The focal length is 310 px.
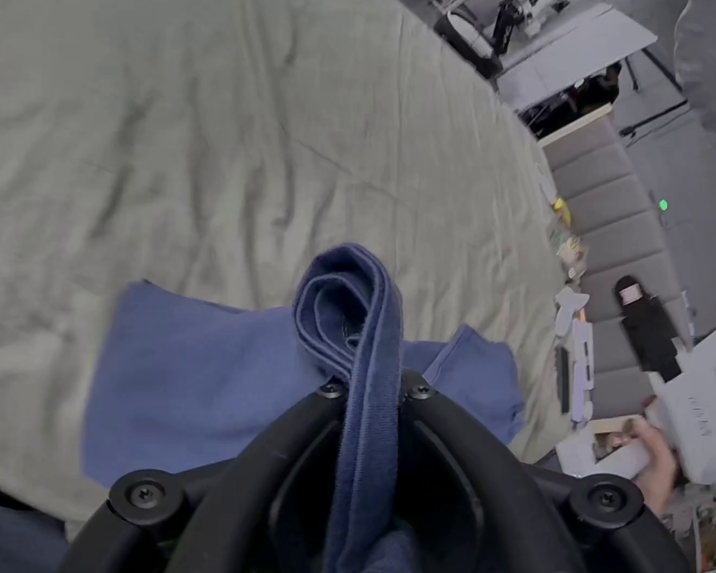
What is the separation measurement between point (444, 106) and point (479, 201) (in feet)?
0.74

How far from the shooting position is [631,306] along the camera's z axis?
0.23m

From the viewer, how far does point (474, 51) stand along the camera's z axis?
6.263 feet

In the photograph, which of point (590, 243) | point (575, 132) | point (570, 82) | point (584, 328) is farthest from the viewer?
point (570, 82)

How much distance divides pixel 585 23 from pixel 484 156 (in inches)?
132.10

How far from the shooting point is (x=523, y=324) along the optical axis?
1.729ft

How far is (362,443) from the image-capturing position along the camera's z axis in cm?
8.3

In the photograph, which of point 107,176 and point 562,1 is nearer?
point 107,176

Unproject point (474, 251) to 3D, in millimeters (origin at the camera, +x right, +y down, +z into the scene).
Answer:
(186, -53, 467)

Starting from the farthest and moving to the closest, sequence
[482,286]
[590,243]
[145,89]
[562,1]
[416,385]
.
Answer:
[562,1] > [590,243] > [482,286] > [145,89] > [416,385]

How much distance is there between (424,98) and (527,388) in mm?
576

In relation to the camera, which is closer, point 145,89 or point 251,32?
point 145,89

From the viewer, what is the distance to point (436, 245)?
40.4 centimetres

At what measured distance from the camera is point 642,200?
0.71 m

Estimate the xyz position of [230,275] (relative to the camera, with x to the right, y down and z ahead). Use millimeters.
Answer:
(-96, -6, 223)

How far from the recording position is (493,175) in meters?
0.61

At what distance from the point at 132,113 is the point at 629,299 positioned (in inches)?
19.23

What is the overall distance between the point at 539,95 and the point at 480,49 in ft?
2.37

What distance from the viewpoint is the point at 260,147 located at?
0.858 feet

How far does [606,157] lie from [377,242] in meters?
1.11

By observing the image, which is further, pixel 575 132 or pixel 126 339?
pixel 575 132

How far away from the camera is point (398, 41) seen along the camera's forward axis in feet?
1.70

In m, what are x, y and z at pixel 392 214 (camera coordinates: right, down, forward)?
(0.041, -0.085, 0.359)
